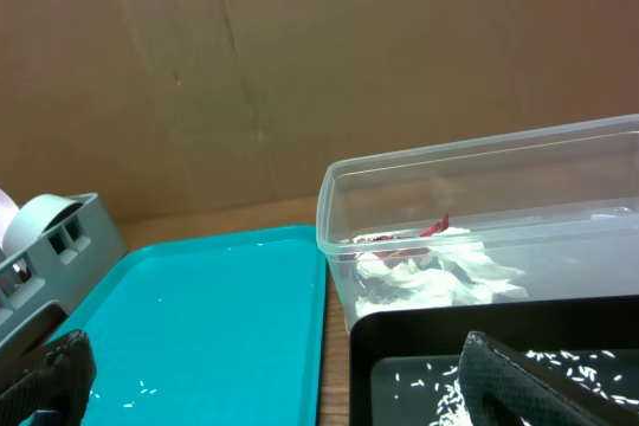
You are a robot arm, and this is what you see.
Q1. To center the gripper on the black tray at x=405, y=339, go left or right?
A1. Right

Q2. How far is it, along the gripper's heading, from the fingertips to the black tray at x=405, y=339, in centimetres? Roughly is fine. Say it as you would aloud.
A2. Sixteen centimetres

